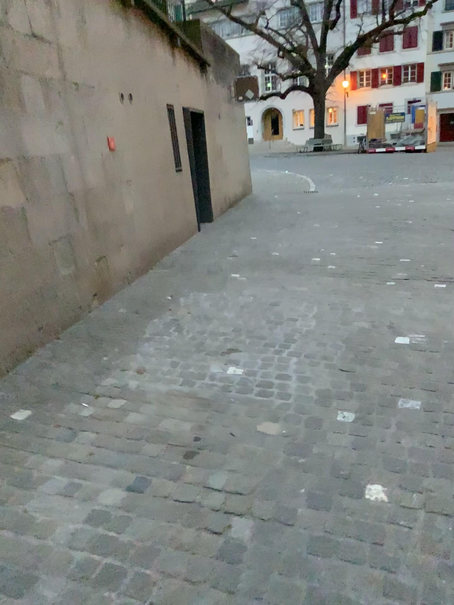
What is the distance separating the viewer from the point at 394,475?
6.72 ft

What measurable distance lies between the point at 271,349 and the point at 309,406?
75 centimetres

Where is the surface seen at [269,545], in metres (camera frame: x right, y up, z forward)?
(0.15, -0.85, 1.71)

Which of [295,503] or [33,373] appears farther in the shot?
[33,373]

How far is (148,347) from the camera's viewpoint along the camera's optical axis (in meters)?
3.40

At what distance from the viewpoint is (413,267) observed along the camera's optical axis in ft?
16.4

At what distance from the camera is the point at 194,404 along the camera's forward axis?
265cm

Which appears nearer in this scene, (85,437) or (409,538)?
(409,538)

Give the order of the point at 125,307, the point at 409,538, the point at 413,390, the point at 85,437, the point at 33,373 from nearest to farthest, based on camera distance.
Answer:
1. the point at 409,538
2. the point at 85,437
3. the point at 413,390
4. the point at 33,373
5. the point at 125,307

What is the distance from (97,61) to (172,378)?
328cm

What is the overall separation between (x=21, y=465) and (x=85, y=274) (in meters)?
2.22

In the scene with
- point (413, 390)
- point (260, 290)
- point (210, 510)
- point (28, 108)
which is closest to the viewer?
point (210, 510)

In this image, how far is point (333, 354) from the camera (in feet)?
10.5

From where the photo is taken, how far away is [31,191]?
3.43m

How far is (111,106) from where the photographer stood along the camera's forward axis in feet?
16.1

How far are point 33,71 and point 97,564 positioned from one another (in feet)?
10.7

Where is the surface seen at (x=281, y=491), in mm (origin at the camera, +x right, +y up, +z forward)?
(218, -772, 1969)

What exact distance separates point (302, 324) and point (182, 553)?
227 cm

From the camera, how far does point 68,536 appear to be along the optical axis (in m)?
1.77

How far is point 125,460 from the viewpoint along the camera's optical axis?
7.16ft

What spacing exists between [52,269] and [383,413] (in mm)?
2498

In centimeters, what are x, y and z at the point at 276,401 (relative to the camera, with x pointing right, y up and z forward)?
(27, -56, 264)

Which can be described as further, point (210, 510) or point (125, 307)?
point (125, 307)
